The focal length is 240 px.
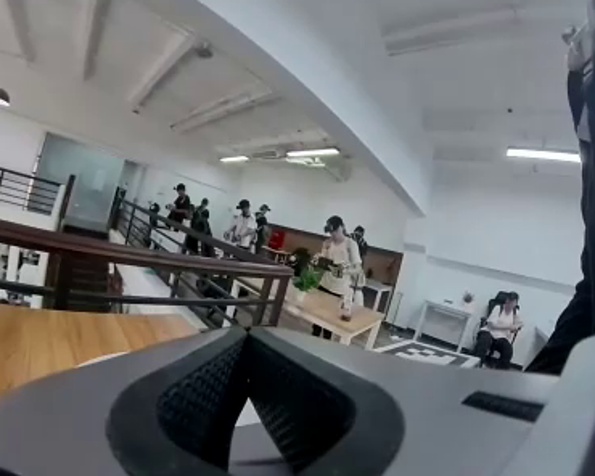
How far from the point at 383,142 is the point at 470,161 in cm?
260.6

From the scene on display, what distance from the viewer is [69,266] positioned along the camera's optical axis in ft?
2.08

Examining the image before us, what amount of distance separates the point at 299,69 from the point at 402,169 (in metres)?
1.92

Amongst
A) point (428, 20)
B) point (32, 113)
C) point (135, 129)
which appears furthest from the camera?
point (135, 129)

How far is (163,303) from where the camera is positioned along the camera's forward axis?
3.165 feet

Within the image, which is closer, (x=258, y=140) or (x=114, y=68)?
(x=114, y=68)

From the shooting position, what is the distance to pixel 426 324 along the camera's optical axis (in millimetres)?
3860

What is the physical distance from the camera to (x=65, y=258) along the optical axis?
0.62 meters

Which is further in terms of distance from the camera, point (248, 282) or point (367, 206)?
point (367, 206)

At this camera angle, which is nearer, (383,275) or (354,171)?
(383,275)

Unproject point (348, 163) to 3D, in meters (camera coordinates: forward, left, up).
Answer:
(5.140, -1.128, 1.594)

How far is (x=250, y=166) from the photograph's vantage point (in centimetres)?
658.3

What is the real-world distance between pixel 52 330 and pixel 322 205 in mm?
5150

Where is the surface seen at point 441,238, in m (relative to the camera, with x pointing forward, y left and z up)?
(3.918, -2.404, -0.053)

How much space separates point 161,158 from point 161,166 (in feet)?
0.69

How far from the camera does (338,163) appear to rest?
5.24m

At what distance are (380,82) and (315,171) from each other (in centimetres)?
348.3

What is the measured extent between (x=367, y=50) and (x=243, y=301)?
2.29 m

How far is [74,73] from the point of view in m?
2.97

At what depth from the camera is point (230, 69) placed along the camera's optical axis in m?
3.05

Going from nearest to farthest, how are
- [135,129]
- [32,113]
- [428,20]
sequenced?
[428,20]
[32,113]
[135,129]

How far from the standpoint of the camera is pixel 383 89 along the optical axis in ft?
7.05

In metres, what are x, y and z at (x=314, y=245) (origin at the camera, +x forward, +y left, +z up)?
(5.277, -0.364, -0.158)
